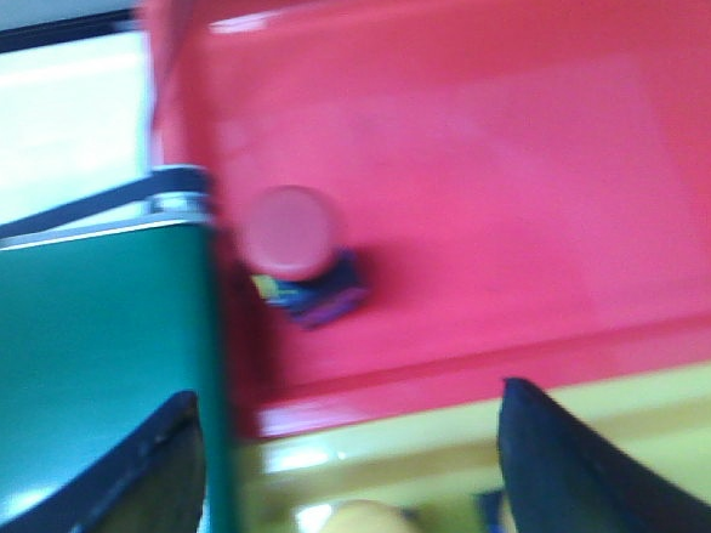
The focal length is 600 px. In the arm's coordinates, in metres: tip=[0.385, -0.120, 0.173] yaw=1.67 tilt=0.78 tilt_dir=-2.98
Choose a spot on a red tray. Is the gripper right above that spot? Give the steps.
Red tray: at (506, 173)
Where the gripper would land: (383, 486)
Offset right in the image ≈ 0.069 m
Offset up in the image ≈ 0.151 m
Image right, in the arm's axes = (cos(yaw), sin(yaw)) = (cos(1.67), sin(1.67)) = (-0.099, 0.995)
Image up, in the arm's axes = (-sin(yaw), cos(yaw)) = (-0.995, -0.099)
Move = offset right × image right + offset up × image up = 0.069 × (-0.099, 0.995) + 0.151 × (-0.995, -0.099) = (-0.157, 0.054) m
Target = tip + move = (0.385, -0.120) + (-0.157, 0.054) = (0.228, -0.066) m
Distance to move = √((-0.157)² + 0.054²) = 0.166 m
Lined up (within 0.02 m)? 0.166 ≥ 0.02, so no
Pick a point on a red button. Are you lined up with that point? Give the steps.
Red button: at (297, 250)
Where the gripper would land: (383, 486)
Offset right in the image ≈ -0.027 m
Offset up in the image ≈ 0.077 m
Image right, in the arm's axes = (cos(yaw), sin(yaw)) = (cos(1.67), sin(1.67)) = (-0.099, 0.995)
Image up, in the arm's axes = (-sin(yaw), cos(yaw)) = (-0.995, -0.099)
Move = offset right × image right + offset up × image up = -0.027 × (-0.099, 0.995) + 0.077 × (-0.995, -0.099) = (-0.074, -0.034) m
Target = tip + move = (0.385, -0.120) + (-0.074, -0.034) = (0.311, -0.154) m
Distance to move = √((-0.074)² + (-0.034)²) = 0.081 m
Lined up (within 0.02 m)? 0.081 ≥ 0.02, so no
